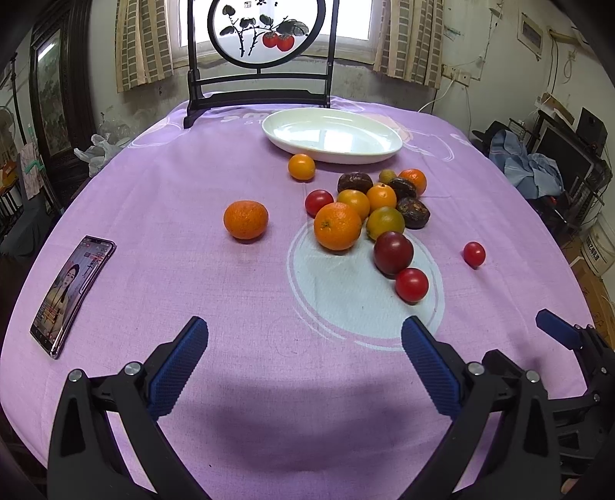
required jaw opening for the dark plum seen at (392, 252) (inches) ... 1.5
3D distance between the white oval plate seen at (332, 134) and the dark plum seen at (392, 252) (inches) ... 12.6
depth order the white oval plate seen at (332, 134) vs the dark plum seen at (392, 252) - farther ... white oval plate
